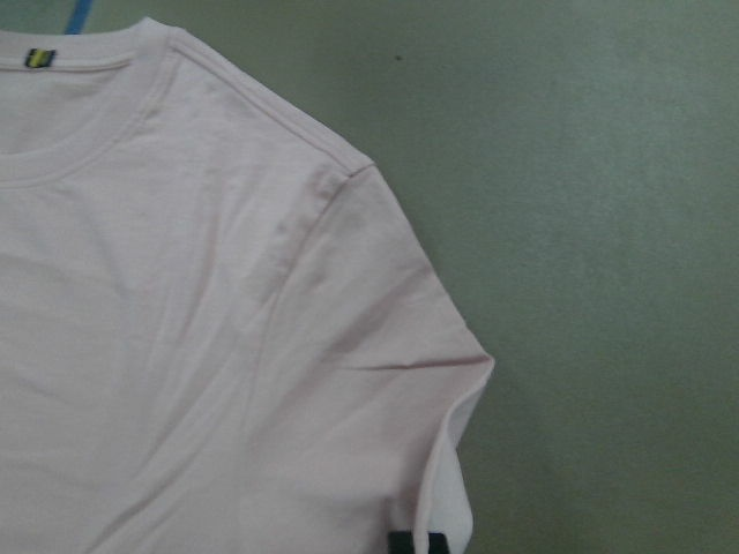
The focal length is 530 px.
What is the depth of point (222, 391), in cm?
24.0
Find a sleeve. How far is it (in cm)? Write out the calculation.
Location: (373, 375)
Endpoints: (262, 351), (486, 381)
Size in the image = √((486 − 262)² + (381 − 351)²) = 226 px
Real size ≈ 10.0 cm
Distance = focal length × real size ÷ size in the image = 530 × 10.0 ÷ 226 = 23.5 cm
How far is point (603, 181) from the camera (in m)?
0.242
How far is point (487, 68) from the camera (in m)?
0.263
